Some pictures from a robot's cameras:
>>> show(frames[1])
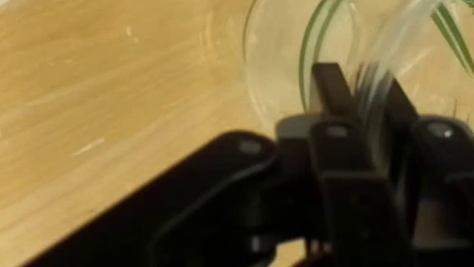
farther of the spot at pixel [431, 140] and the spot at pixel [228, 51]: spot at pixel [228, 51]
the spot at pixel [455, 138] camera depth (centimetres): 12.3
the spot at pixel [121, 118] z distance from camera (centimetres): 30.3
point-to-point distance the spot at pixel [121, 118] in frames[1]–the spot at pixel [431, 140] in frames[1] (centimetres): 20.8
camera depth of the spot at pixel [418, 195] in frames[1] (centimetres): 12.2
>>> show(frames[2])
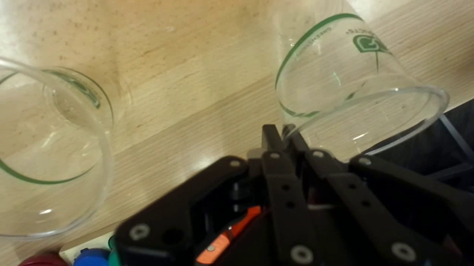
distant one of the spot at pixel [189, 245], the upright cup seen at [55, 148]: upright cup seen at [55, 148]
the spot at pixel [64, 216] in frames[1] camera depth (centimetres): 30.4
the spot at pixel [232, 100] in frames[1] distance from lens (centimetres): 32.5
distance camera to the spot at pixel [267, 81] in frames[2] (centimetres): 23.9
